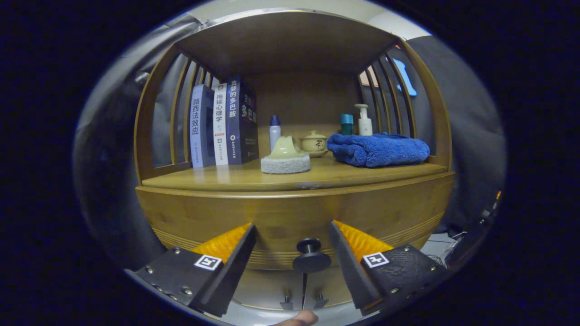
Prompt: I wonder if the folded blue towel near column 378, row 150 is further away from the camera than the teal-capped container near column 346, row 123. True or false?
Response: False

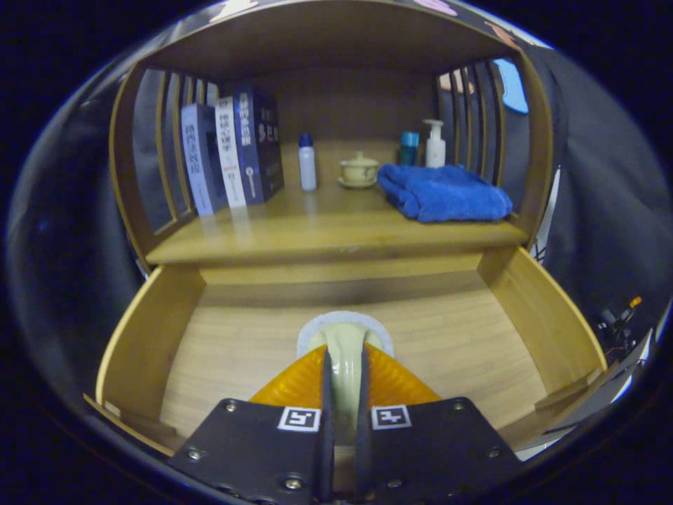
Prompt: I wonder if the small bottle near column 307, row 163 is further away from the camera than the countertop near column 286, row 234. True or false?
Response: True

